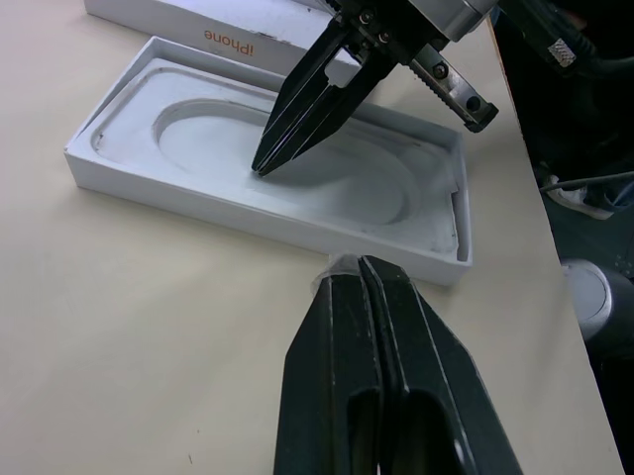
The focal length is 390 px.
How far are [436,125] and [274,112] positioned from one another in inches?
4.08

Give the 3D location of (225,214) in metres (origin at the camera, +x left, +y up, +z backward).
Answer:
(0.038, 0.010, -0.163)

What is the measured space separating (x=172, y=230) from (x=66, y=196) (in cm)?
4.5

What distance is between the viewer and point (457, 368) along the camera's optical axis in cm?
6.2

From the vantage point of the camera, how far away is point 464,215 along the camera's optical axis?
195mm

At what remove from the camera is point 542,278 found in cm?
19.4

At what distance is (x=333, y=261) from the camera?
99mm

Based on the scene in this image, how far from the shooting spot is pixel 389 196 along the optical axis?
0.203m

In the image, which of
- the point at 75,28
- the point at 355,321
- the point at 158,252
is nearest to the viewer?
the point at 355,321

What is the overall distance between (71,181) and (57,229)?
0.079 ft

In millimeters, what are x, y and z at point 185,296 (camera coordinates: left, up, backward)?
(49, -22, -146)

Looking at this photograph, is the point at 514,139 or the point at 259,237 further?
the point at 514,139

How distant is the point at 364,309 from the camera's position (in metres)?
0.070

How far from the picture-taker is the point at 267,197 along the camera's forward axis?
164 millimetres

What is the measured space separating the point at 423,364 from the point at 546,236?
187 millimetres

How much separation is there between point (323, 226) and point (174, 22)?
0.163 meters

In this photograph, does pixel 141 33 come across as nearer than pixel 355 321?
No

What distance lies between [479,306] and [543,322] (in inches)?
1.30

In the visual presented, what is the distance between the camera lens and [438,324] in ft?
0.223

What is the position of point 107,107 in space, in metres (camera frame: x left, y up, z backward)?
(0.095, 0.060, -0.176)

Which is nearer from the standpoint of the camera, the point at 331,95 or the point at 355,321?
the point at 355,321

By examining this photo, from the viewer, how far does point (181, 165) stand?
17.6cm

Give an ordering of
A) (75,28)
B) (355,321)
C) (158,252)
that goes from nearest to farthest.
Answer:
(355,321), (158,252), (75,28)
